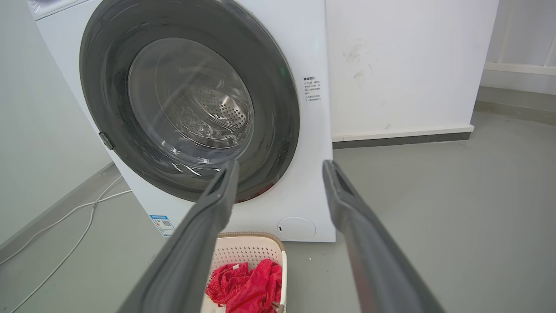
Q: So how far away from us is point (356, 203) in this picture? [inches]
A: Around 3.2 in.
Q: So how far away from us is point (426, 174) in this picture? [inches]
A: Around 33.8 in.
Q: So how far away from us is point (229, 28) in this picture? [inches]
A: Around 13.6 in.
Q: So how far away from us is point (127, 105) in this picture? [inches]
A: Around 20.0 in.
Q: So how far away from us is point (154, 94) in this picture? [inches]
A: Around 20.7 in.
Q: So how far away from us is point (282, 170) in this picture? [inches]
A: Around 18.7 in.
